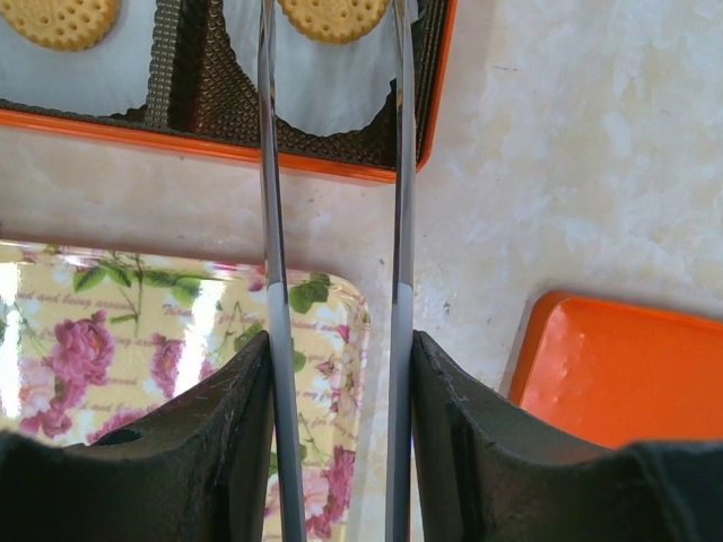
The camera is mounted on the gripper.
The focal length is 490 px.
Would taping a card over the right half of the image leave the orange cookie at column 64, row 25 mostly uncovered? Yes.
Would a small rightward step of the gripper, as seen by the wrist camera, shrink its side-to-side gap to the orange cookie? No.
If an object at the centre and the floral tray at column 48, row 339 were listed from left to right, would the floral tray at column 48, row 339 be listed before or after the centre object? Before.
